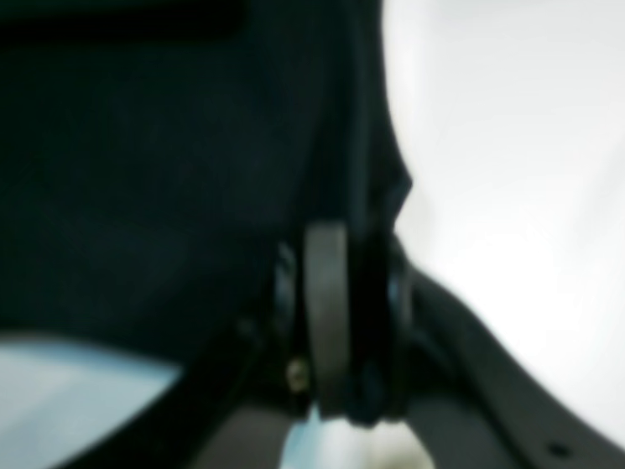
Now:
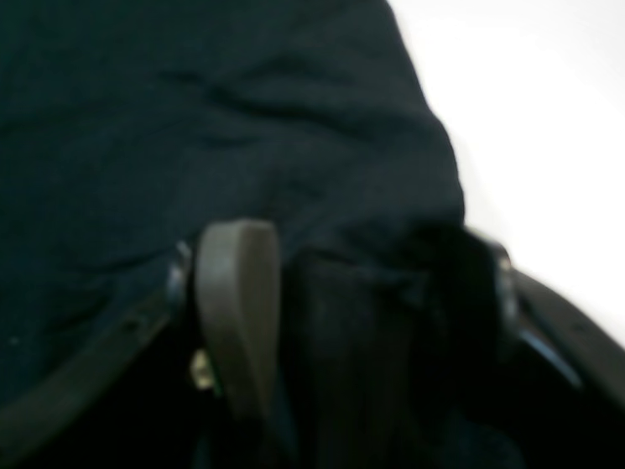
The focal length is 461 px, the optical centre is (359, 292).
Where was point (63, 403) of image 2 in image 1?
on the gripper
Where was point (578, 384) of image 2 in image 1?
on the gripper
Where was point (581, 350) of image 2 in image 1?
on the gripper
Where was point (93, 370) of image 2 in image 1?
on the gripper
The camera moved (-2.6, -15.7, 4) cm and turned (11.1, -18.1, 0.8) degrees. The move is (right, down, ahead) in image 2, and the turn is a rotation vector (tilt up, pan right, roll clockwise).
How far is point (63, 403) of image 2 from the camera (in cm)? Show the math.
Same point in image 1: it moves with the camera, so can't triangulate
Depth: about 6.2 cm
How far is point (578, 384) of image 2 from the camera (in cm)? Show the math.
Same point in image 1: it moves with the camera, so can't triangulate
Depth: about 6.7 cm
